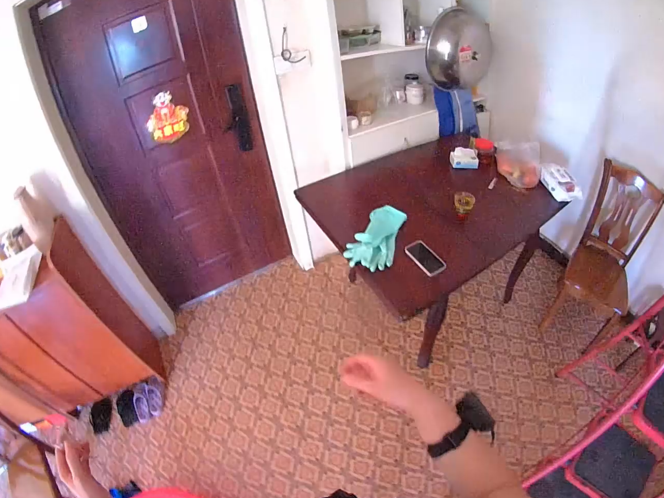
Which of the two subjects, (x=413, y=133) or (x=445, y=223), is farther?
(x=413, y=133)

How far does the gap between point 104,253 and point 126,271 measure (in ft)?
0.70

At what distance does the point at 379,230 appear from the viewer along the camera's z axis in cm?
118.6

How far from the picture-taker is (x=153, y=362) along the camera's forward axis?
1.66 meters

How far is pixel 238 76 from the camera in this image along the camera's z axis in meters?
1.39

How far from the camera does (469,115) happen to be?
6.614 ft

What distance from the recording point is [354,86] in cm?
190.1

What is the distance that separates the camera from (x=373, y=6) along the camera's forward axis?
54.99 inches

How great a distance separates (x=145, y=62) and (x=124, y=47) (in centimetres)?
14.3

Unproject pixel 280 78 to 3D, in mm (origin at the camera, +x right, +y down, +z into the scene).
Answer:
(-245, -822, 1370)

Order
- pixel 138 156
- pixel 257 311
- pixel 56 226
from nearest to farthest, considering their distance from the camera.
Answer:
pixel 56 226
pixel 138 156
pixel 257 311

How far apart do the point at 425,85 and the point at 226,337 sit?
6.987 feet

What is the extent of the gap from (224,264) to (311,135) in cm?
109.4

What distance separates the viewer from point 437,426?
393 millimetres

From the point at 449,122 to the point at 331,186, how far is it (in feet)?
3.40

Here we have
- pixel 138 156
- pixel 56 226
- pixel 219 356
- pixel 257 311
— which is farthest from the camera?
pixel 257 311

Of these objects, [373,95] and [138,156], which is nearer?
[138,156]

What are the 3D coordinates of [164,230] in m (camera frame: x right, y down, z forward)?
(-0.979, -0.101, 1.685)

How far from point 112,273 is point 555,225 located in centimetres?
293.3

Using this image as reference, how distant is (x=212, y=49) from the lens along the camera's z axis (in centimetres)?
124.3

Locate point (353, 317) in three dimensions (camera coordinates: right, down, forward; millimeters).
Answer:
(136, 435, 1975)

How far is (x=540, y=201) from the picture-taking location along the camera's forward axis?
136.3 centimetres
